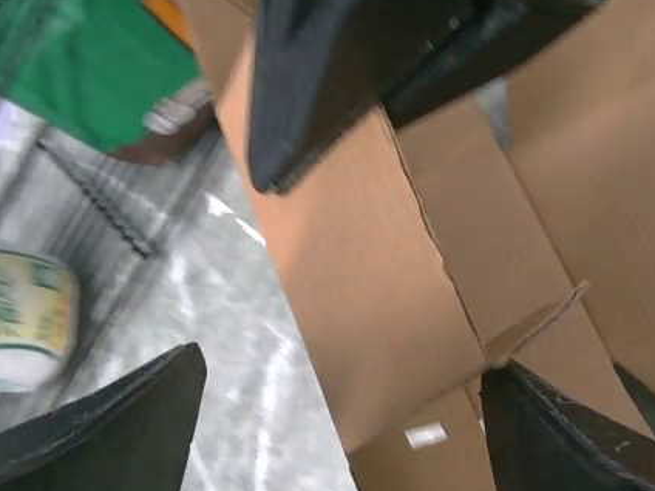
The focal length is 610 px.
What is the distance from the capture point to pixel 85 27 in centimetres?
31.8

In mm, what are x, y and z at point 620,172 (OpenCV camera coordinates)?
(123, -31, 250)

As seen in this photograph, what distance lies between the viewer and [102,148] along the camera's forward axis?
0.389 metres

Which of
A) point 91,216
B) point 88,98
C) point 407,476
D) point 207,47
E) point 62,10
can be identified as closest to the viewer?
point 407,476

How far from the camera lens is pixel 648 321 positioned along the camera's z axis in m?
0.231

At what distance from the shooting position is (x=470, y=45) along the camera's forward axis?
111 mm

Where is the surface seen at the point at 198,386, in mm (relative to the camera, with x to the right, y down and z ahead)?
(-31, 35, 148)

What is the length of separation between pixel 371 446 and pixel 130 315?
12.78 inches

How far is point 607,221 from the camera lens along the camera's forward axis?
24.8cm

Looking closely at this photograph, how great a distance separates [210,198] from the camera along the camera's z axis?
1.327 ft

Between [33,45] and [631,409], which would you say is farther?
[33,45]

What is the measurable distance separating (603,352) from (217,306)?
0.228 metres

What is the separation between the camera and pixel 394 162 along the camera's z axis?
121 mm

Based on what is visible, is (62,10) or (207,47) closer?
(207,47)

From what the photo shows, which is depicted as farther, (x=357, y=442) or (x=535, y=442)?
(x=357, y=442)

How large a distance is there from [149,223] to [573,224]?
0.289 m

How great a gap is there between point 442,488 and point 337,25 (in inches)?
3.54

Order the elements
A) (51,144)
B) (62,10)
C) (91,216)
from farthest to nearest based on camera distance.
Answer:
(51,144) > (91,216) > (62,10)

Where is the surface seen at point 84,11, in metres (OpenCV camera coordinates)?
(-0.120, -0.115, 0.313)

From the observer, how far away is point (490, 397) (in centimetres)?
13.1

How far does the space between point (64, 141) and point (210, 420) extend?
0.283 m

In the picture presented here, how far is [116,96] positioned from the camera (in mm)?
354

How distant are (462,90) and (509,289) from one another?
0.154 metres
